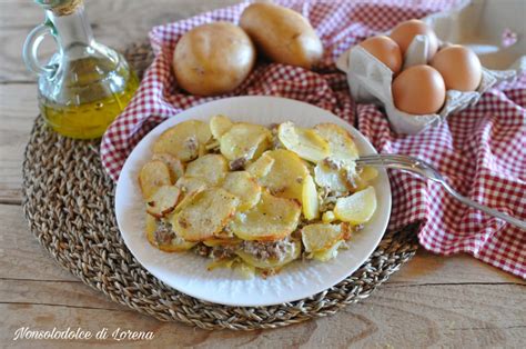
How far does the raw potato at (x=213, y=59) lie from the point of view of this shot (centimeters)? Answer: 80.4 cm
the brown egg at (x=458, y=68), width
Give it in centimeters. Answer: 4.0 cm
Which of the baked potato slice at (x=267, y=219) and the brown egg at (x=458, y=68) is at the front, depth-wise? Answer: the baked potato slice
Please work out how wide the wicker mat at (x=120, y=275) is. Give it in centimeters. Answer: 31.9 cm
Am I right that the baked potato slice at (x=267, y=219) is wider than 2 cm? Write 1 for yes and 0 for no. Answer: 1
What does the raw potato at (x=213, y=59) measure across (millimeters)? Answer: 74 mm
